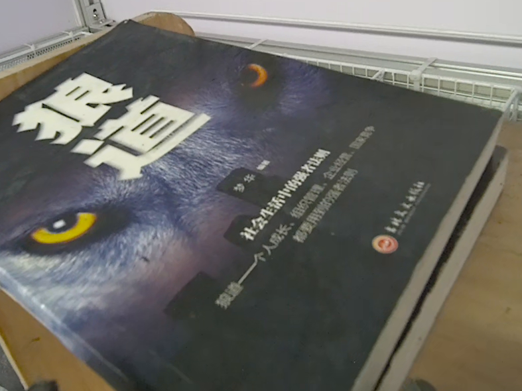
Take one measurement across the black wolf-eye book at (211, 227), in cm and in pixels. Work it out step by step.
Actual span ≈ 14.9 cm
Edge pixels: (88, 364), (348, 76)
Span in pixels = √((348 − 88)² + (364 − 76)²) = 388 px
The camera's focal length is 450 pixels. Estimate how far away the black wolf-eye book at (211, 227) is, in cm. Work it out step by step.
Depth = focal length × actual span ÷ span in pixels = 450 × 14.9 ÷ 388 = 17.3 cm
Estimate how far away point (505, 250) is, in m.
0.15
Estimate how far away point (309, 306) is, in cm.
12.2
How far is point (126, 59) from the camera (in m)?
0.24
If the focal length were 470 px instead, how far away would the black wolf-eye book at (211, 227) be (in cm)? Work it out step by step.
Depth = focal length × actual span ÷ span in pixels = 470 × 14.9 ÷ 388 = 18.0 cm
